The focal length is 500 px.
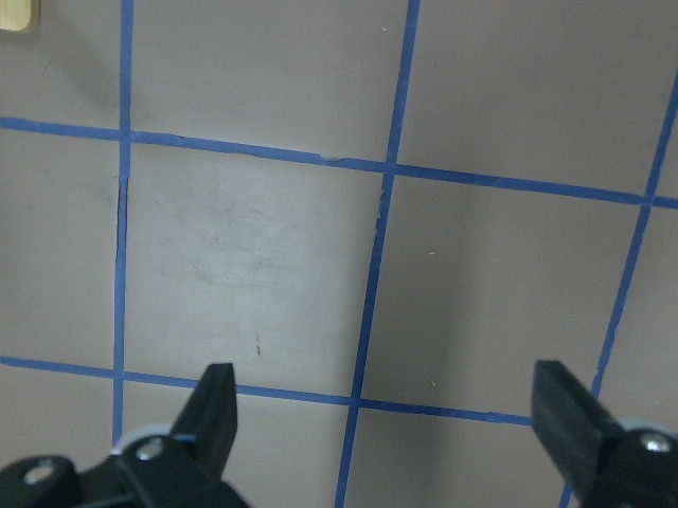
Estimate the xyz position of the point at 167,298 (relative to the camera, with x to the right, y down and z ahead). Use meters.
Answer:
(-0.174, 0.045, 0.480)

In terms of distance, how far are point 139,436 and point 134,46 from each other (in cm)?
38.3

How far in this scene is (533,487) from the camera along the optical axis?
0.528m

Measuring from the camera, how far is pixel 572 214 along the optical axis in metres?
0.460

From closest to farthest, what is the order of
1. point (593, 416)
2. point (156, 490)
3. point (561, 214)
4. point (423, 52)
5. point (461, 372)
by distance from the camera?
point (156, 490)
point (593, 416)
point (423, 52)
point (561, 214)
point (461, 372)

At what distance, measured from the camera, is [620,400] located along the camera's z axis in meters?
0.504

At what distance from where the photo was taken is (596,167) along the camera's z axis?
0.450 meters

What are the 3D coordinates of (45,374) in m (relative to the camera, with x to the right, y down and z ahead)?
(-0.306, 0.123, 0.499)

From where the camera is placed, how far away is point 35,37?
0.426m

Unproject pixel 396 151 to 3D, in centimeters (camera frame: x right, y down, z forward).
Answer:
(4.4, -9.1, 44.8)

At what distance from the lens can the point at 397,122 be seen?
0.442 metres

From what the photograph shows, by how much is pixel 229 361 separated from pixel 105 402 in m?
0.138

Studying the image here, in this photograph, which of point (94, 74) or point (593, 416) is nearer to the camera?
point (593, 416)

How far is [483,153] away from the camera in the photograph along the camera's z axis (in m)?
0.448

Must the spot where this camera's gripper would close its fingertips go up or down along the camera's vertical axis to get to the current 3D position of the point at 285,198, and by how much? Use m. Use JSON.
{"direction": "up", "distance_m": 0.088}

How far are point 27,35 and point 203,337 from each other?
1.016 feet

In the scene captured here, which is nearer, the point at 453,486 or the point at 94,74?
the point at 94,74

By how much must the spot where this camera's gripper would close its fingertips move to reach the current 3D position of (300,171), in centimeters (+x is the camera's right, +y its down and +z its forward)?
(-5.5, -11.2, 29.3)

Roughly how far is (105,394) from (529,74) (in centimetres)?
51.0

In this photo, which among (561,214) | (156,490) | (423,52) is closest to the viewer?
(156,490)

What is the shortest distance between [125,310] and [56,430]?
15.8 centimetres

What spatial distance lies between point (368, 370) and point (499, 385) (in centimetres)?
13.4

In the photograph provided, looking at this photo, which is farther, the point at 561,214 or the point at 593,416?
the point at 561,214

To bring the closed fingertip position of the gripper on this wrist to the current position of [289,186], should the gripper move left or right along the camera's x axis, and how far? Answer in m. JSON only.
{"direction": "left", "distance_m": 0.065}

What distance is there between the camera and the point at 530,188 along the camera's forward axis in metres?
0.455

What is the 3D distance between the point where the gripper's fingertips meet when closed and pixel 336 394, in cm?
36.1

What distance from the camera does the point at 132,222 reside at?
463 millimetres
